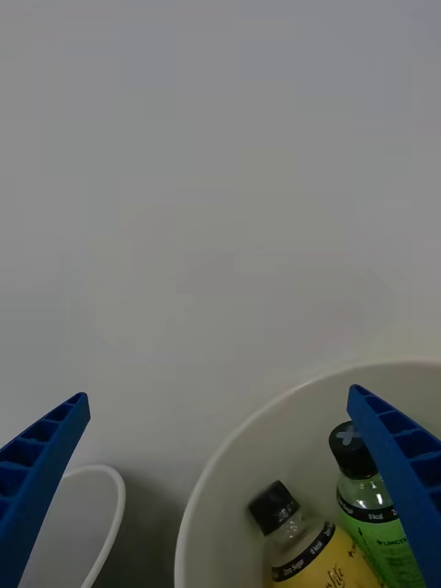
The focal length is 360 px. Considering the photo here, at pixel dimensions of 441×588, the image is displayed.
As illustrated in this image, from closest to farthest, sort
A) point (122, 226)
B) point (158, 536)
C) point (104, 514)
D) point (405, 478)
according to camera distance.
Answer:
1. point (405, 478)
2. point (122, 226)
3. point (104, 514)
4. point (158, 536)

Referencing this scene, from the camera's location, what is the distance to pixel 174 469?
33.6 cm

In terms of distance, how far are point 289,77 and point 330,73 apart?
0.023m

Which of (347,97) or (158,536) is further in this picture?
(158,536)

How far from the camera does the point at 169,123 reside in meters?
0.231

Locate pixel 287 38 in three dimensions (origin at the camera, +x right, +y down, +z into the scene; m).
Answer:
(0.039, -0.149, 0.207)

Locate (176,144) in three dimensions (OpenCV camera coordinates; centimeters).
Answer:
(-2.8, -9.8, 23.5)

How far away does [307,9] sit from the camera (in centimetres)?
20.1

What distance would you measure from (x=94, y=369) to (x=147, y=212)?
14.5cm

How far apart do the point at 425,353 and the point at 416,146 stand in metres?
0.143

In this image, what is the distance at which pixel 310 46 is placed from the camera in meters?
0.207

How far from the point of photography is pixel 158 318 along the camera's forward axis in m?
0.282

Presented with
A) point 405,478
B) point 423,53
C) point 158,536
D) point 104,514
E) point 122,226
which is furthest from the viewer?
point 158,536

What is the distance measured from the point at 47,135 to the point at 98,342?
15.9 cm

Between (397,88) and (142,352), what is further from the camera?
(142,352)

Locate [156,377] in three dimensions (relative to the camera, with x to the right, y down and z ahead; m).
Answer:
(-0.052, 0.069, 0.302)

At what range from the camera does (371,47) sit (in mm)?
203

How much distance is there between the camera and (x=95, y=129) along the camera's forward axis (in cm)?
23.9

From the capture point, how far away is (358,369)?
0.849ft

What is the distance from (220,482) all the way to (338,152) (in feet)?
0.753

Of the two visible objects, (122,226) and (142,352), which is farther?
(142,352)

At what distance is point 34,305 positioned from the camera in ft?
0.959

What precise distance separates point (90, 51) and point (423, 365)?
0.970 feet
